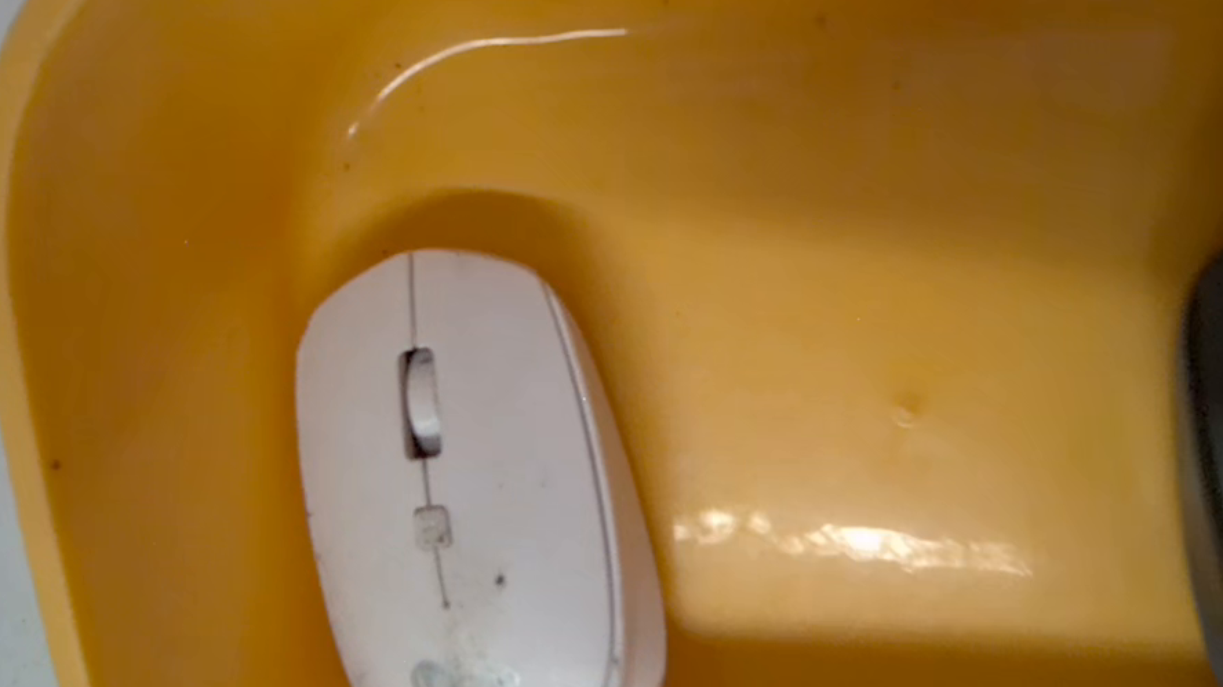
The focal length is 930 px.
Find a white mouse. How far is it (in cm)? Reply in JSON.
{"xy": [479, 531], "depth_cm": 15.9}
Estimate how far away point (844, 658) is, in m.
0.184
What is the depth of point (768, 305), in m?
0.172
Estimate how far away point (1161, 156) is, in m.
0.156
